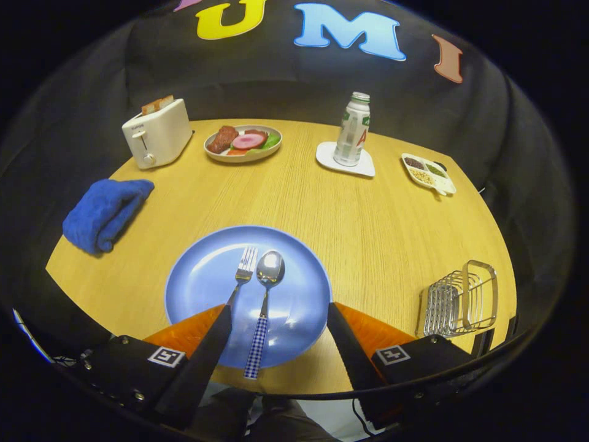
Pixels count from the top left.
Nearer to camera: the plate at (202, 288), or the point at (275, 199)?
the plate at (202, 288)
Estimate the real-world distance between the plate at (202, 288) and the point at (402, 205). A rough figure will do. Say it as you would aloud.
three hundred ninety-one millimetres
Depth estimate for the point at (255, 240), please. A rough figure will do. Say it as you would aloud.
two hundred eighty millimetres
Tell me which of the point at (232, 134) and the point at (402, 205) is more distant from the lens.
the point at (232, 134)
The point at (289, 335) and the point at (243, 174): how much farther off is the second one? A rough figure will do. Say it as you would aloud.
two hundred twelve millimetres
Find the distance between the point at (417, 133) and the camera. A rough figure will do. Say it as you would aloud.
five hundred sixty-six millimetres
